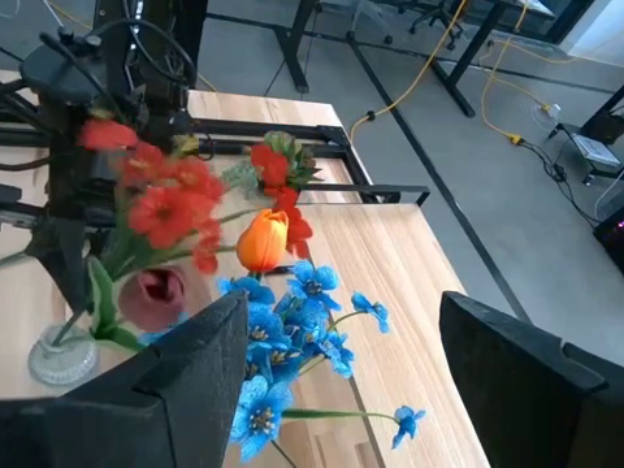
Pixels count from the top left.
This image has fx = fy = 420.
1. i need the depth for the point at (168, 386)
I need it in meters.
Roughly 0.06 meters.
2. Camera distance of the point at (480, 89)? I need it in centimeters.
Roughly 357 centimeters from the viewpoint.
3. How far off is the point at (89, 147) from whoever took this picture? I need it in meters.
Depth: 0.36 meters.
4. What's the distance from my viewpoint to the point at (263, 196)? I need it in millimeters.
Somewhere near 731 millimeters.
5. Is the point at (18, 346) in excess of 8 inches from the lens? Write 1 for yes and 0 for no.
1
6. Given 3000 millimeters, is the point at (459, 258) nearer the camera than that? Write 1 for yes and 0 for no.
1
